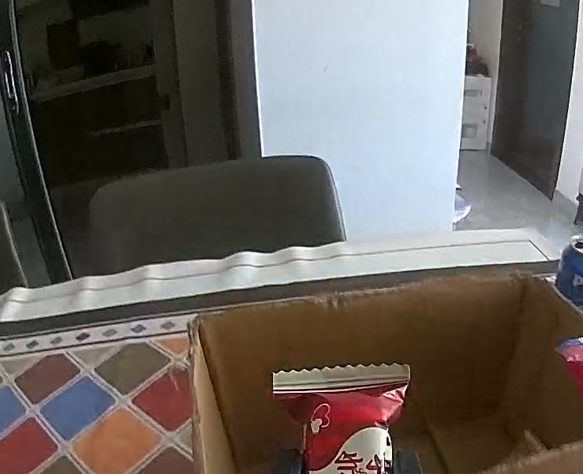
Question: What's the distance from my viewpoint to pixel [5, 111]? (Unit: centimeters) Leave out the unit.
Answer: 131.0

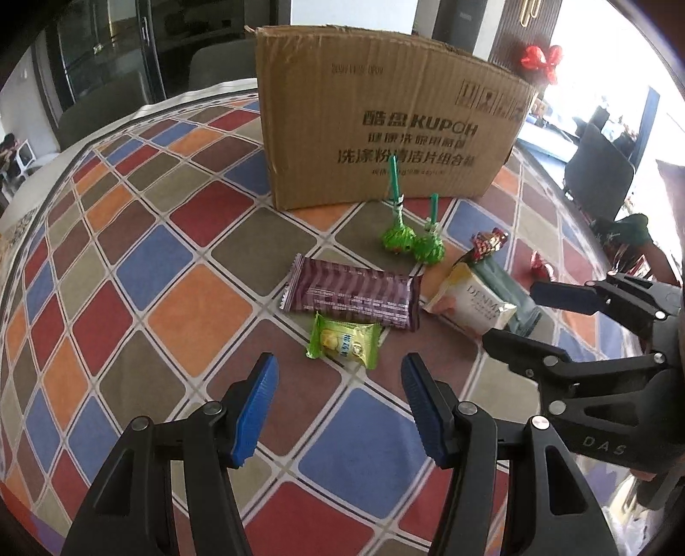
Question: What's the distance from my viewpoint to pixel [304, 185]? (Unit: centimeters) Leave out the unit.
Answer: 19.5

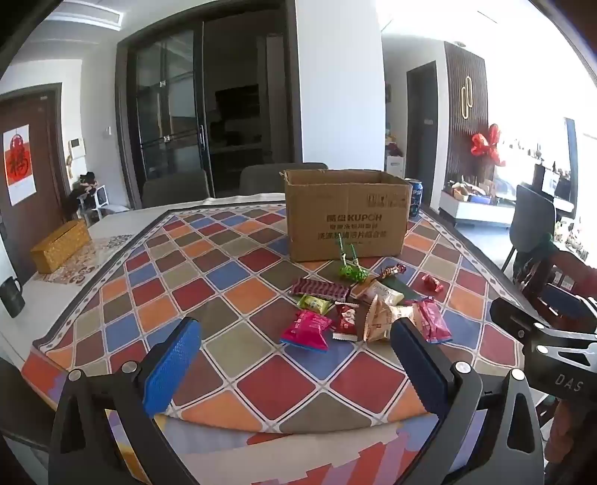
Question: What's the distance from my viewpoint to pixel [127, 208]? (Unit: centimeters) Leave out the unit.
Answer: 164.9

